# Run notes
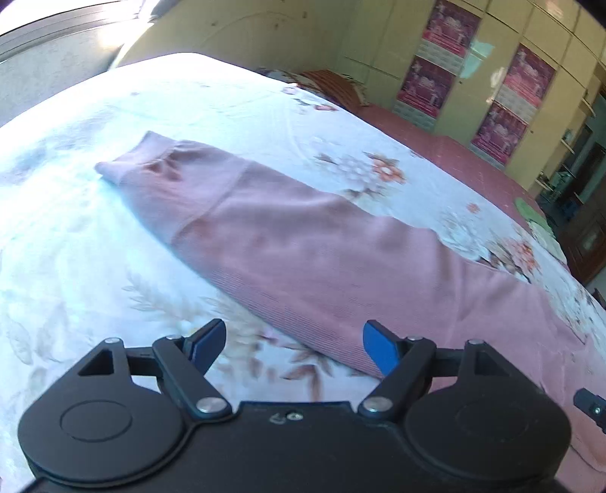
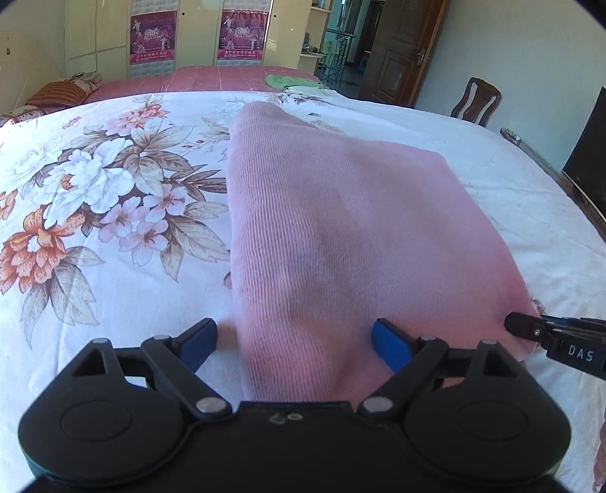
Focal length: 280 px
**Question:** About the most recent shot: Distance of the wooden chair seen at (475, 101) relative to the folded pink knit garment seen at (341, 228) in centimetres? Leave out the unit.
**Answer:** 260.6

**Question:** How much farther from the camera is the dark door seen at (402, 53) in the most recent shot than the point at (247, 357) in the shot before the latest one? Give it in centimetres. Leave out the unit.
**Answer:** 213.0

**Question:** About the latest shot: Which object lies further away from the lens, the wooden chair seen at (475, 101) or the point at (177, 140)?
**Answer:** wooden chair seen at (475, 101)

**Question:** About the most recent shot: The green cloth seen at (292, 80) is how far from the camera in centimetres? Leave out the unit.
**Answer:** 134.0

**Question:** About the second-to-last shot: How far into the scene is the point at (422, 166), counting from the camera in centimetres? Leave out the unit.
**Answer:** 44.3

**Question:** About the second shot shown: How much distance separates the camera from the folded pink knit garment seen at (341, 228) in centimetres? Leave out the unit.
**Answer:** 16.4

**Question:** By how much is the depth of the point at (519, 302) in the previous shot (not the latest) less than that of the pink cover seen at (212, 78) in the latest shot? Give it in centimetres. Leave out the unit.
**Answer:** 101.4

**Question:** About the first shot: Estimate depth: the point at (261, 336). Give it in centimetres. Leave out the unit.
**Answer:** 19.0

